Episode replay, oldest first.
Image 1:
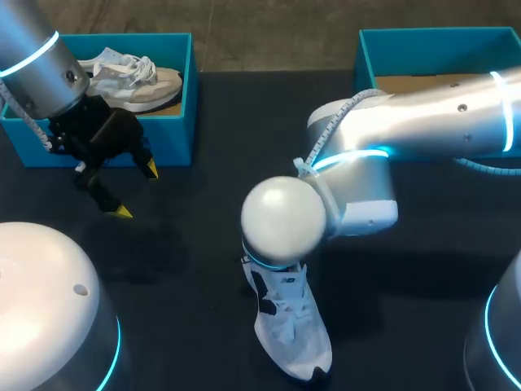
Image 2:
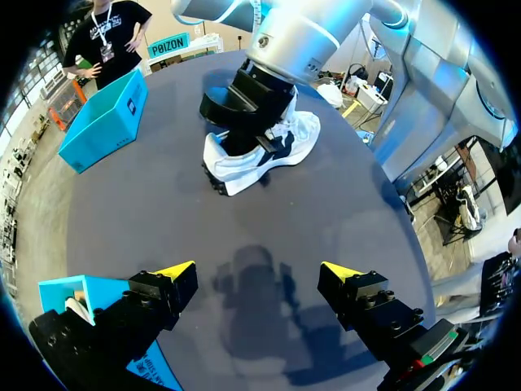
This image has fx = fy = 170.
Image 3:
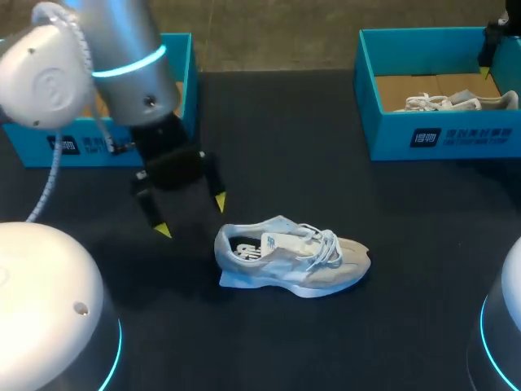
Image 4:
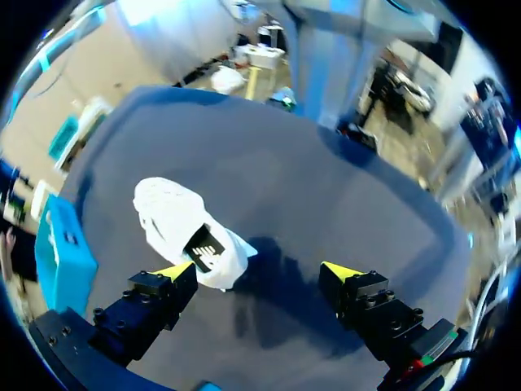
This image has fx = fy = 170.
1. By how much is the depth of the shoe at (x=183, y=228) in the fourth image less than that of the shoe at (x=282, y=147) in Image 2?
8.8 cm
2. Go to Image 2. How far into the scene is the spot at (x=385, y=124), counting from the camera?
Approx. 57.2 cm
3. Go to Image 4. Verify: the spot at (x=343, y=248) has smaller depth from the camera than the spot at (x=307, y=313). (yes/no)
No
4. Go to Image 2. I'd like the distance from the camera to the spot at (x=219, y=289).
Approx. 26.0 cm
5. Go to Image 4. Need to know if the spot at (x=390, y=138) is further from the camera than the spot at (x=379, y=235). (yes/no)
Yes
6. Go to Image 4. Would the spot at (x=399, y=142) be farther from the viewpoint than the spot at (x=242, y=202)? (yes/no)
Yes
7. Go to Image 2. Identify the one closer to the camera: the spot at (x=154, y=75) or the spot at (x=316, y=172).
The spot at (x=316, y=172)
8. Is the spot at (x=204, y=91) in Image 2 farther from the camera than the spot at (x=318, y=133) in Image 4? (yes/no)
Yes
